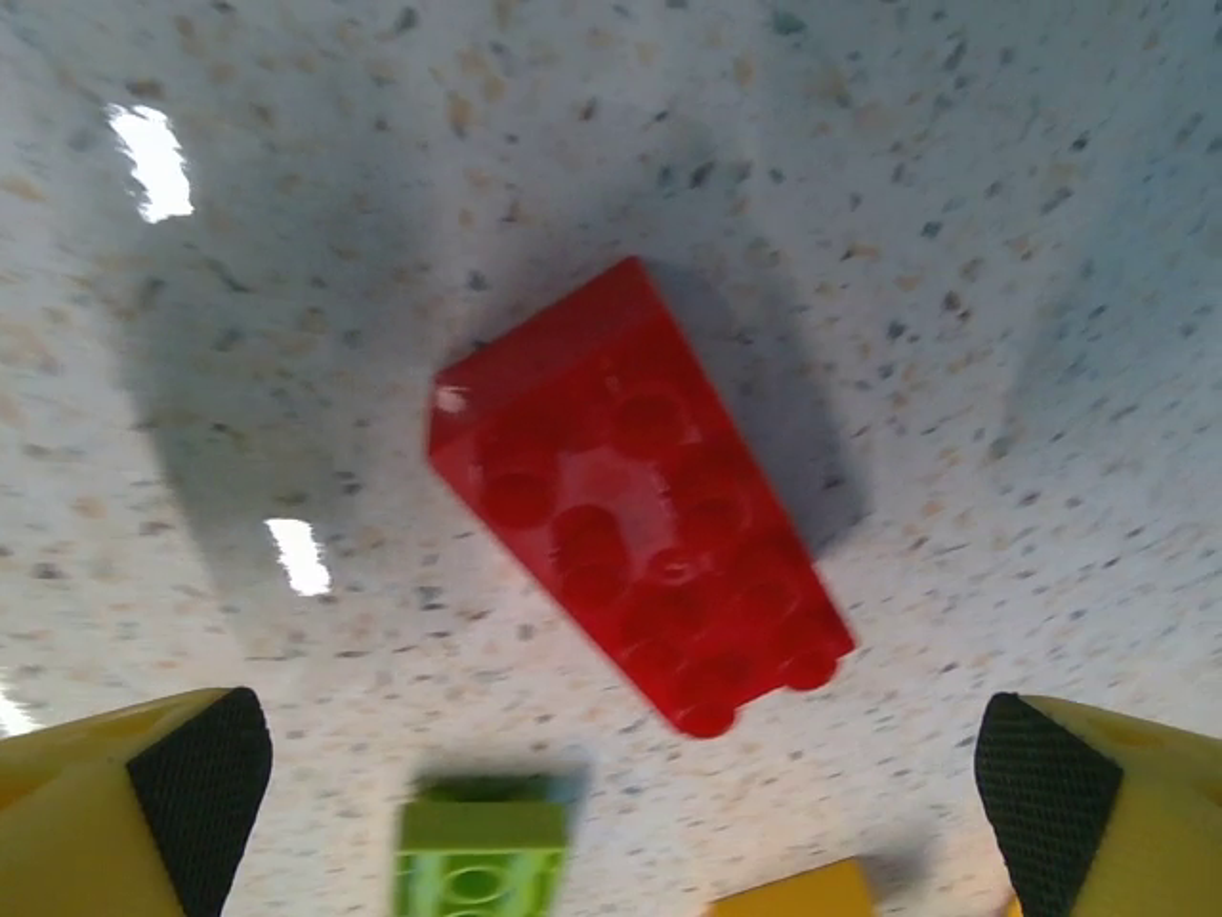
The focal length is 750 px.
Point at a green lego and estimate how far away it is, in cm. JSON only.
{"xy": [482, 839], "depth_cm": 13.4}
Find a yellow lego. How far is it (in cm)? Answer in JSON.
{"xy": [833, 889], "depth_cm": 17.9}
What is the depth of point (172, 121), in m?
0.08
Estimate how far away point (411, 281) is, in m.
0.09
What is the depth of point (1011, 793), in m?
0.09
